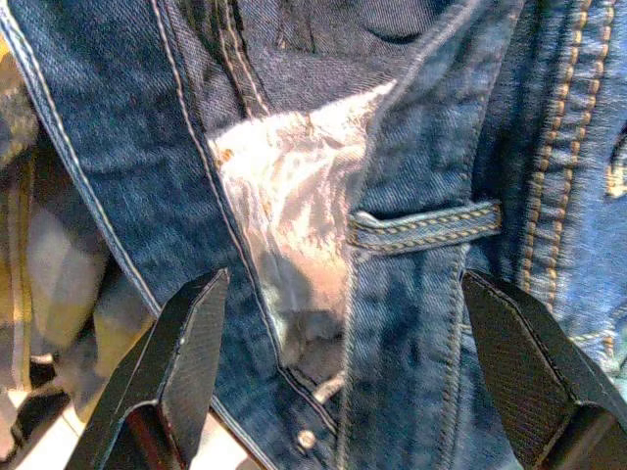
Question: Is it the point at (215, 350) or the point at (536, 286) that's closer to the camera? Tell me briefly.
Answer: The point at (215, 350), by the look of it.

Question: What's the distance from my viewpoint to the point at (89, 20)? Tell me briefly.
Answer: Approximately 109 mm.

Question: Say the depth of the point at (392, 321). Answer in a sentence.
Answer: I'd estimate 126 mm.

